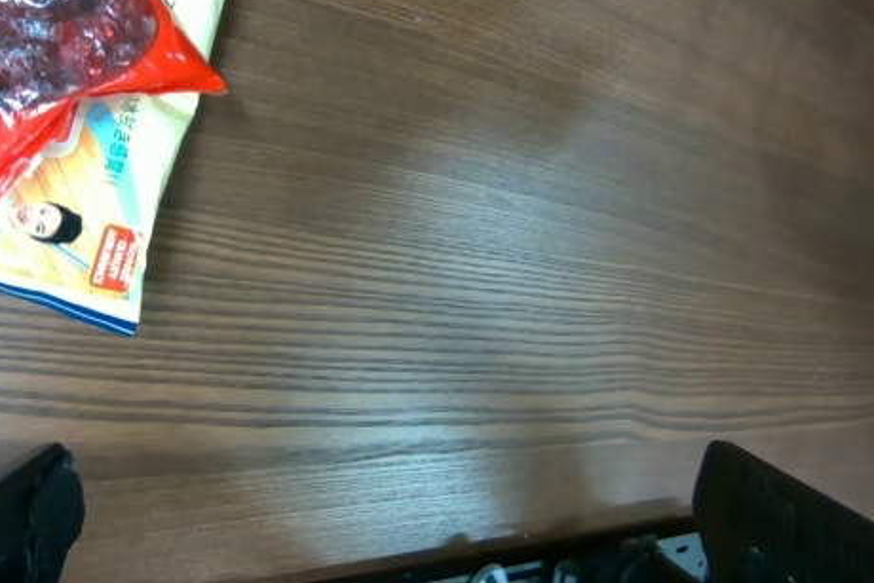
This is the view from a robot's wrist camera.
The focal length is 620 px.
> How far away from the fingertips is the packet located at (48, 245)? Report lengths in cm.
21.1 cm
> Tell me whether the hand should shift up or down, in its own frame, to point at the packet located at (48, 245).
down
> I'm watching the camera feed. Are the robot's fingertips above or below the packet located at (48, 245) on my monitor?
below
